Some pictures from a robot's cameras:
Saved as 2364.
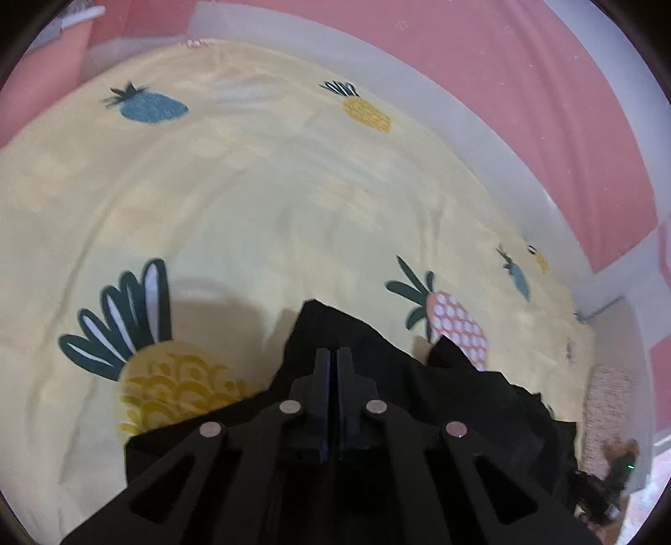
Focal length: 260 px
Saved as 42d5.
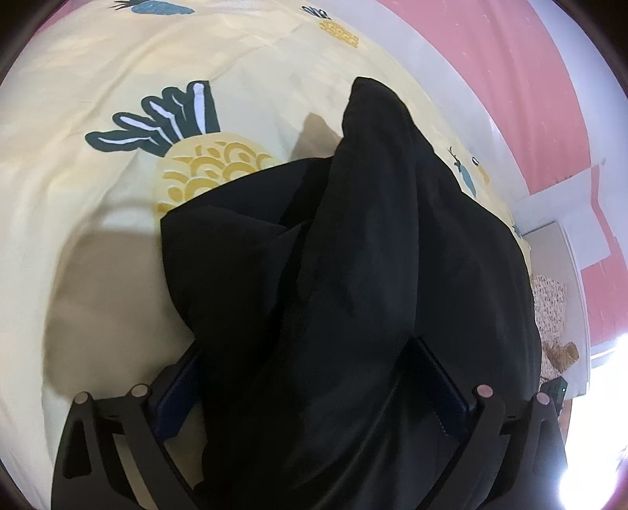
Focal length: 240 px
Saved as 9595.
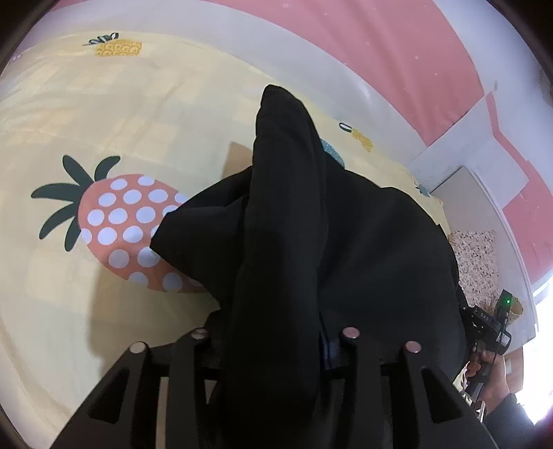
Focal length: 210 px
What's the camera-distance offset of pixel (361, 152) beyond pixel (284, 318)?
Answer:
45.2 centimeters
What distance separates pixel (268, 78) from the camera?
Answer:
42.3 centimeters
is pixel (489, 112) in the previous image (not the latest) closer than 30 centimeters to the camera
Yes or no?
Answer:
no
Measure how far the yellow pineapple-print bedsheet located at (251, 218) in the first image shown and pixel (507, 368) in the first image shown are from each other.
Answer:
41.4 centimeters
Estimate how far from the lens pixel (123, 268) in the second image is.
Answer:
7.8 centimeters
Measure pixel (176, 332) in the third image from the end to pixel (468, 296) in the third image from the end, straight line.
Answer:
36.1 centimeters
